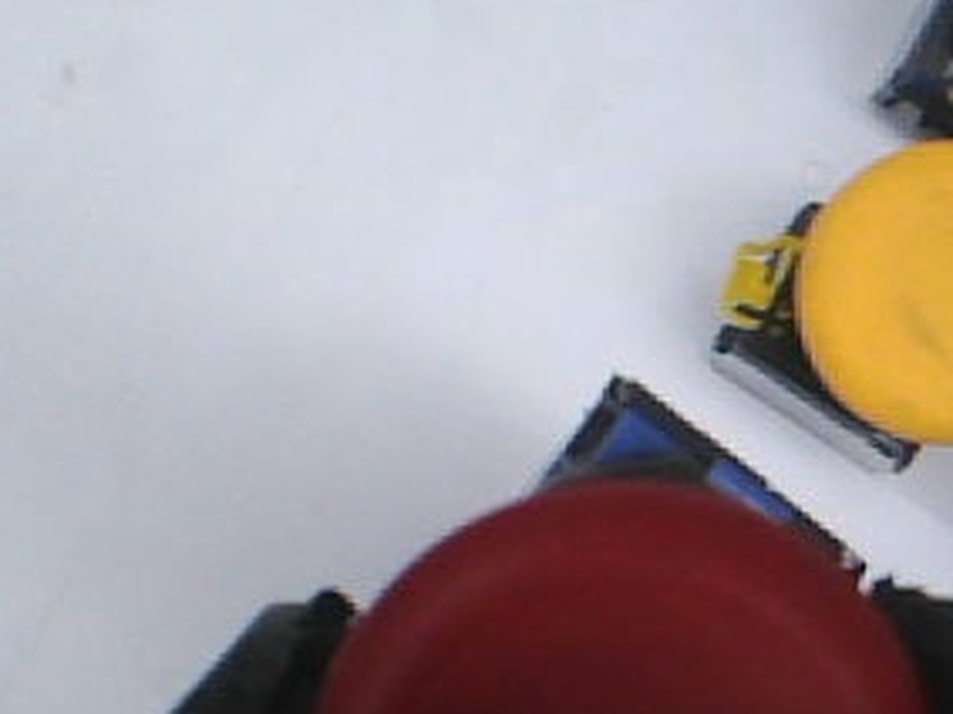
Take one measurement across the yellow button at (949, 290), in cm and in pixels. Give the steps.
True size ≈ 3.7 cm
Endpoints: (949, 143), (949, 439)
Apparent size = 439 - 143 = 296 px
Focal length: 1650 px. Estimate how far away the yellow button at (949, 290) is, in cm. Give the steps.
Depth = focal length × true size / apparent size = 1650 × 3.7 / 296 = 20.6 cm
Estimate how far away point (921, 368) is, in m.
0.20
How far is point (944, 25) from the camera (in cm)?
24.5
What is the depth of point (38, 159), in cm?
27.2
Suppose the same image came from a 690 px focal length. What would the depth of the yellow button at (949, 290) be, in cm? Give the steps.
Depth = focal length × true size / apparent size = 690 × 3.7 / 296 = 8.6 cm
